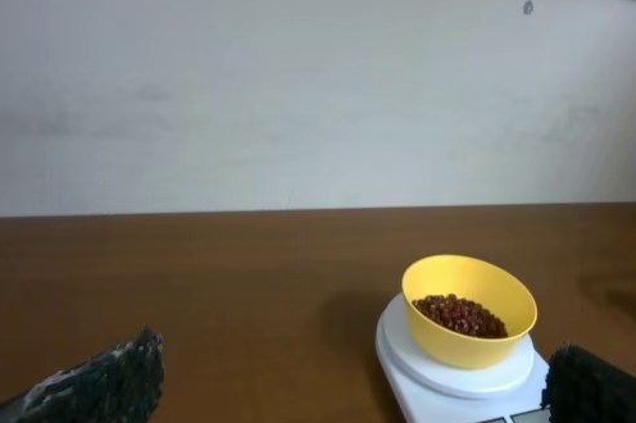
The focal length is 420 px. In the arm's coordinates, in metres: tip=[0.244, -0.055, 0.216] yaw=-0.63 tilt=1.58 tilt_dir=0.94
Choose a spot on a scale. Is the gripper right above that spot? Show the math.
Scale: at (468, 406)
Spot straight below the gripper: below the picture
Gap right in the picture ≈ 0.109 m
Gap up in the picture ≈ 0.163 m
Picture right, in the arm's axes = (cos(yaw), sin(yaw)) = (cos(-0.63), sin(-0.63)) = (0.808, -0.589)
Picture up, in the arm's axes = (-sin(yaw), cos(yaw)) = (0.589, 0.808)
Move = gap right · picture right + gap up · picture up = 0.109 · (0.808, -0.589) + 0.163 · (0.589, 0.808) = (0.184, 0.068) m
Goal = tip + move = (0.244, -0.055) + (0.184, 0.068) = (0.428, 0.013) m
Length of the move = √(0.184² + 0.068²) = 0.196 m
Lined up (within 0.02 m)? 0.196 ≥ 0.02, so no
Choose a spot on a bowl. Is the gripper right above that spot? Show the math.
Bowl: at (459, 274)
Spot straight below the gripper: below the picture
Gap right in the picture ≈ 0.117 m
Gap up in the picture ≈ 0.286 m
Picture right, in the arm's axes = (cos(yaw), sin(yaw)) = (cos(-0.63), sin(-0.63)) = (0.808, -0.589)
Picture up, in the arm's axes = (-sin(yaw), cos(yaw)) = (0.589, 0.808)
Move = gap right · picture right + gap up · picture up = 0.117 · (0.808, -0.589) + 0.286 · (0.589, 0.808) = (0.263, 0.162) m
Goal = tip + move = (0.244, -0.055) + (0.263, 0.162) = (0.507, 0.107) m
Length of the move = √(0.263² + 0.162²) = 0.309 m
Lined up (within 0.02 m)? 0.309 ≥ 0.02, so no
